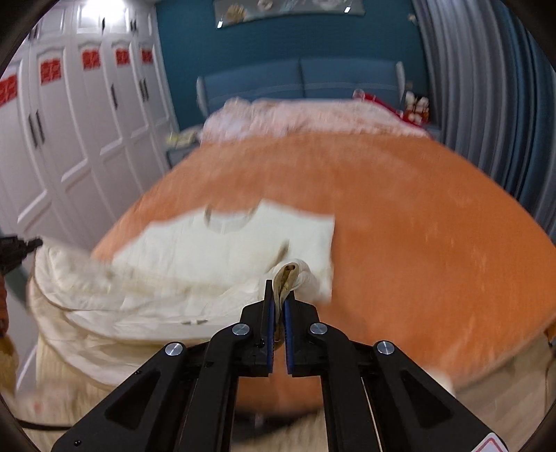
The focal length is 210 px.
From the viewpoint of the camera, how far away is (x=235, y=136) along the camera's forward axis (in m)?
1.42

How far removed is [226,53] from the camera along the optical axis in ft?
4.74

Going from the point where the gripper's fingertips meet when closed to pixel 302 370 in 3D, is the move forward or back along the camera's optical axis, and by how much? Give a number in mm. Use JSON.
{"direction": "back", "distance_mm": 58}

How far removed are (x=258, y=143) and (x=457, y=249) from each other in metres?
1.20

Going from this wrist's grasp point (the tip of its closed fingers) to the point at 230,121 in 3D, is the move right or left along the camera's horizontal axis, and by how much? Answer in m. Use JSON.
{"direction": "left", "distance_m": 0.375}

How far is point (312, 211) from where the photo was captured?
0.59 meters

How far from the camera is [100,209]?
1.10 metres

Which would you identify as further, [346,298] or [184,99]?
[184,99]

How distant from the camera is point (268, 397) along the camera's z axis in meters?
0.24

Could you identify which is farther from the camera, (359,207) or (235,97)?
(235,97)

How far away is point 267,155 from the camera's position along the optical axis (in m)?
1.04

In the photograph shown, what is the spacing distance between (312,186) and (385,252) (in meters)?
0.37

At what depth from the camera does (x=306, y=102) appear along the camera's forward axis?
142.3 centimetres

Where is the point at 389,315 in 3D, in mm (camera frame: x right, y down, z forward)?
(188, 140, 318)

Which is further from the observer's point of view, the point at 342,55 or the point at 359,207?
the point at 342,55

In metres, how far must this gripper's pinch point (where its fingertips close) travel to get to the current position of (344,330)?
0.24

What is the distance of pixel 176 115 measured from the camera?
1.88m

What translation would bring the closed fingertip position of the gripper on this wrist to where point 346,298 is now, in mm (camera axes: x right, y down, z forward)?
(117, 78, 228)

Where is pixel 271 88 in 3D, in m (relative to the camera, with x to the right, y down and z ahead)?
(-0.076, -1.266, 1.583)

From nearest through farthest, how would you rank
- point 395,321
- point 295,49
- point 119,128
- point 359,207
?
point 395,321 → point 359,207 → point 119,128 → point 295,49

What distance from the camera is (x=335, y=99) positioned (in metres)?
1.56

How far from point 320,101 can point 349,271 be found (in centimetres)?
150.3

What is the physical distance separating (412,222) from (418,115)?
1867 mm

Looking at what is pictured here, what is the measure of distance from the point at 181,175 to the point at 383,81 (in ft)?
6.05

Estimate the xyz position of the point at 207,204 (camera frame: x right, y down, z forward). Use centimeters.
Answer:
(-25.7, -10.3, 72.9)

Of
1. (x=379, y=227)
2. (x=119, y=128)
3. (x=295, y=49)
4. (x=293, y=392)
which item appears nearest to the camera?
(x=293, y=392)

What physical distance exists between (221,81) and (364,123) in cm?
131.8
